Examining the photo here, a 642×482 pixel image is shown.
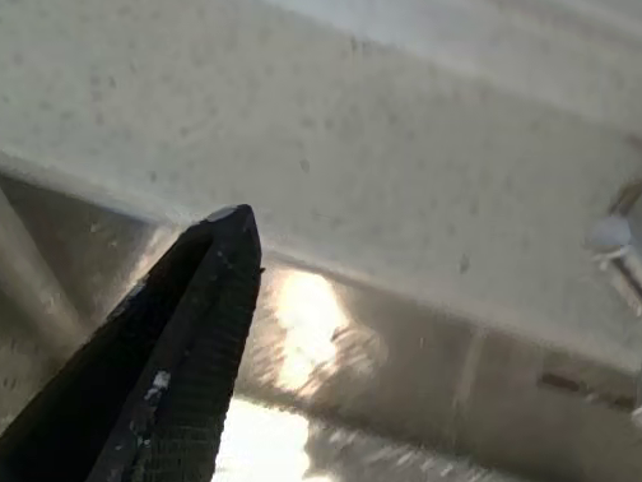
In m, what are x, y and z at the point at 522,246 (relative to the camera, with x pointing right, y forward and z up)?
(0.079, 0.321, -0.002)

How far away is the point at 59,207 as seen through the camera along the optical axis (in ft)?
1.08

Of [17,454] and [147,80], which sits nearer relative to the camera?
[17,454]

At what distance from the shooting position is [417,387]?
405 mm

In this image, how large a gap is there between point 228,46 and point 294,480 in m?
0.27

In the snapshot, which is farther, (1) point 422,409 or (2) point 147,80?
(1) point 422,409

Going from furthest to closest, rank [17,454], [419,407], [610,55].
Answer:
[419,407], [610,55], [17,454]

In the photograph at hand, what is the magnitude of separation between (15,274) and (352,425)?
0.20 meters

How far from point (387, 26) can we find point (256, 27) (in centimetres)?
5.1

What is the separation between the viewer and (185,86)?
32.8 cm

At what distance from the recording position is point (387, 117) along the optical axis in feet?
1.09

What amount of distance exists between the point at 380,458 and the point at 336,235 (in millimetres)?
227

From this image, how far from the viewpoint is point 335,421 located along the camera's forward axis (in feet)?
1.62

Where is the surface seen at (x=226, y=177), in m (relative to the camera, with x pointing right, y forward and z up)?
(-0.033, 0.319, 0.023)

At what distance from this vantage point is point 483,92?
33.7 cm

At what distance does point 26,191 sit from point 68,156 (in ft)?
0.08

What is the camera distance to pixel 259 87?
331mm

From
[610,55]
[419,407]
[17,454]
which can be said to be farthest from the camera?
[419,407]

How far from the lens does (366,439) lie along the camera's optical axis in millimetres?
500

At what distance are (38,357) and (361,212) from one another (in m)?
0.20

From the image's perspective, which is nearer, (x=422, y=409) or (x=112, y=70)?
(x=112, y=70)

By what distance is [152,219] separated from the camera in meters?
0.32

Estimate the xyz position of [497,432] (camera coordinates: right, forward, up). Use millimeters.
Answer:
(94, 437, -104)
